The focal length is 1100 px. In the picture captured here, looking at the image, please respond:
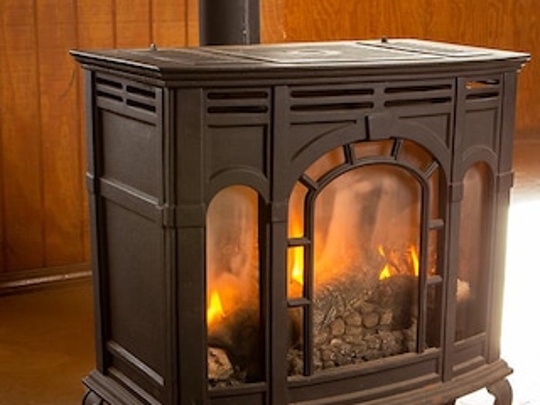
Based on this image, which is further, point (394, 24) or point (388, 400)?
point (394, 24)

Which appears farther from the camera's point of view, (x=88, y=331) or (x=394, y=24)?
(x=394, y=24)

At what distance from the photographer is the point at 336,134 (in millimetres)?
1557

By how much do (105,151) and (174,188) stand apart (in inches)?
9.9

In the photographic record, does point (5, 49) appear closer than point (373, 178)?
No

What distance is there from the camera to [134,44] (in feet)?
9.57

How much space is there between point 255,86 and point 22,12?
4.75 feet

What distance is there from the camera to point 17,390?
7.29ft

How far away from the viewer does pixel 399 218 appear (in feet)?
5.55

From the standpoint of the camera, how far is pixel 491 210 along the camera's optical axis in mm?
1778

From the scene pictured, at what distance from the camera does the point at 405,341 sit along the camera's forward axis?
1721mm

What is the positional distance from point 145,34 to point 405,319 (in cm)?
145

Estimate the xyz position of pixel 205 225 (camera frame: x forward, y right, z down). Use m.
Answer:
(1.50, -0.09, 0.03)

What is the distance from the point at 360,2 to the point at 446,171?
3031 mm

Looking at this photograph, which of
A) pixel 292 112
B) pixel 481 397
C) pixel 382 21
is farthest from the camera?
pixel 382 21

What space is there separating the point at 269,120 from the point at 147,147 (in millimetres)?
172

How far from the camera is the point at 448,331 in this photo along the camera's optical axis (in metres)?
1.72

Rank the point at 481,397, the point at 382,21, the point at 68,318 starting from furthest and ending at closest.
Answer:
the point at 382,21, the point at 68,318, the point at 481,397

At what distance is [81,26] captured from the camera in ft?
9.32

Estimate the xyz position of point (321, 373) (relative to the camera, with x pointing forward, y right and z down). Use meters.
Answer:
(1.62, 0.08, 0.25)

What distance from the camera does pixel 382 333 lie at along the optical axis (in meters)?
1.71

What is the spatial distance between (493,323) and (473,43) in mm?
3344

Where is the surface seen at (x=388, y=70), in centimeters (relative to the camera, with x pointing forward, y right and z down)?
(156, 17, -19)
